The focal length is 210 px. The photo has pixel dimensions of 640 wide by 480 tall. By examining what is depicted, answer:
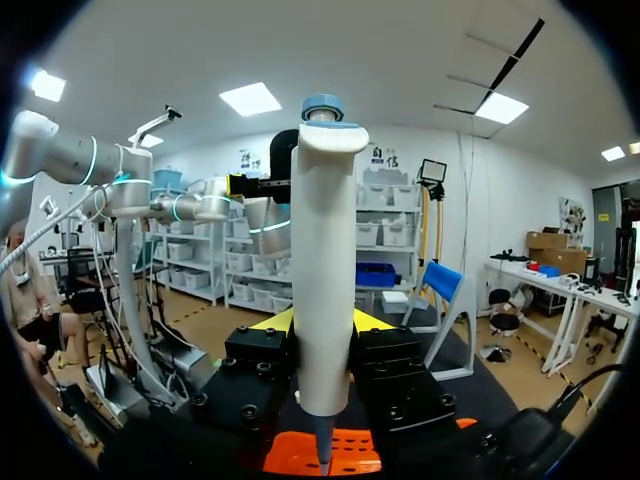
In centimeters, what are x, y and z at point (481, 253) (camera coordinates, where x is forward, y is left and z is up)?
(238.1, -223.2, -28.4)

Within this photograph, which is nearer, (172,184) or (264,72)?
(264,72)

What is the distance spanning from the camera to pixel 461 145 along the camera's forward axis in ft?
7.946

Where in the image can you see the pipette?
(323, 279)

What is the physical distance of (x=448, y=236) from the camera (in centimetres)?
248.2

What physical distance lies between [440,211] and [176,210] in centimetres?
241.9

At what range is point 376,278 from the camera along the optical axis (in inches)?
82.50

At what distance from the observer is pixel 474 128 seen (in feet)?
7.162

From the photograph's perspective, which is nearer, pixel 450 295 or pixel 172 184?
pixel 450 295

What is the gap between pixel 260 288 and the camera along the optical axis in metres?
2.550

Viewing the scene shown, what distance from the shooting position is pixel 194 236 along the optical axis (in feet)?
8.499

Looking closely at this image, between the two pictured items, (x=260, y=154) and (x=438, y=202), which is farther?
(x=260, y=154)

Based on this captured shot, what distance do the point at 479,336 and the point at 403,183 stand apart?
2141 millimetres

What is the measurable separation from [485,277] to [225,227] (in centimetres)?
368.1

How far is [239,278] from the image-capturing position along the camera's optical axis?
2.837m

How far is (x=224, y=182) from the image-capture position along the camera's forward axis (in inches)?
30.32

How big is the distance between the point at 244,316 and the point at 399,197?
2.277 meters

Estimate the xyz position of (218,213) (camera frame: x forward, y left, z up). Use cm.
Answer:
(74.8, 41.2, 7.8)
